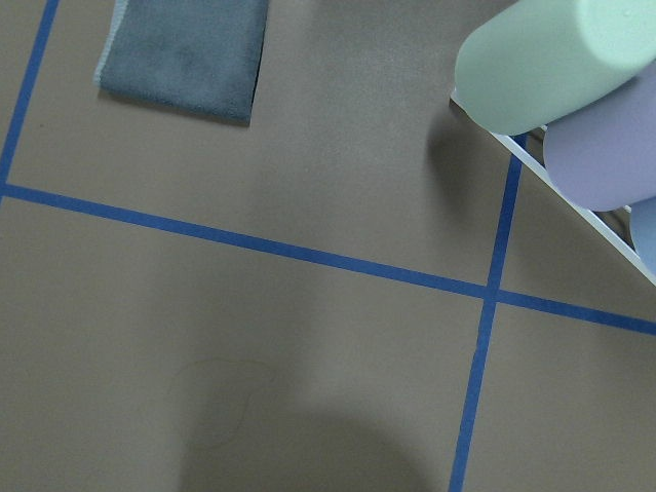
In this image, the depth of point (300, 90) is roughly 38.1cm.
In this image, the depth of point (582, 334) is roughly 36.4cm.
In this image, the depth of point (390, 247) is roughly 37.1cm.
